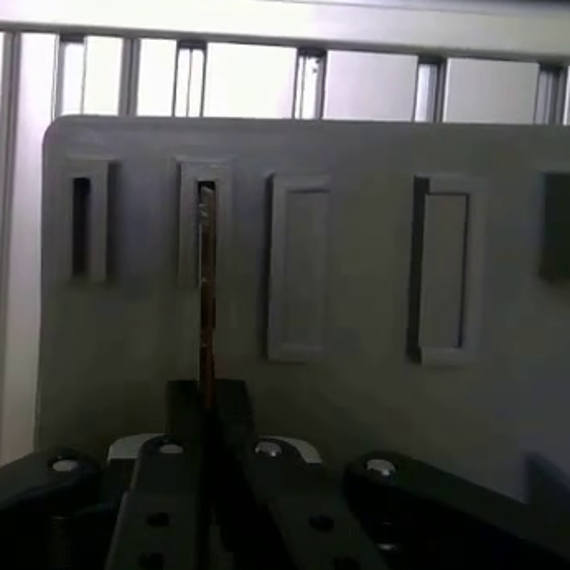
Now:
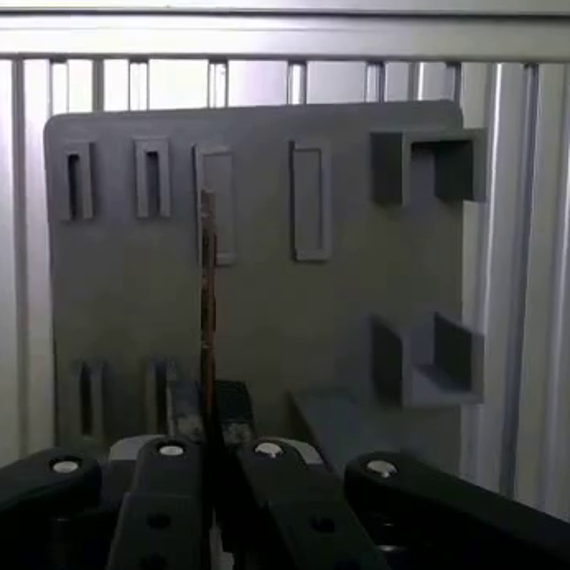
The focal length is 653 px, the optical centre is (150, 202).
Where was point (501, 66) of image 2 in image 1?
out of view
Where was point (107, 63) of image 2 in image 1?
[145, 44]
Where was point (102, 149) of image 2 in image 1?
[129, 172]
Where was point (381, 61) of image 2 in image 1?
[561, 65]
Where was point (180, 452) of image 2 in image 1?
on the gripper
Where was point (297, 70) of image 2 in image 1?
[430, 71]
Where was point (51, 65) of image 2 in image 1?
[62, 42]
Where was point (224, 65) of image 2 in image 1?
[320, 58]
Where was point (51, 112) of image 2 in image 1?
[58, 112]
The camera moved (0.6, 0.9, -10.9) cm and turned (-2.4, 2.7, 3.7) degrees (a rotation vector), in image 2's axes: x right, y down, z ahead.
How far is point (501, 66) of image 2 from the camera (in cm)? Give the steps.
Match in image 1: out of view, so can't triangulate
Depth ≈ 32.4 cm
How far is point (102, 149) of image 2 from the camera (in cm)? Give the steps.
Match in image 1: (129, 172)
Lens distortion: small
With the camera's turn undone = (129, 172) rotated by (2.4, -2.7, -3.7) degrees = (95, 147)
Disparity in x = 95 − 102 = -7 px, too small to triangulate
Depth ≈ 31.1 cm
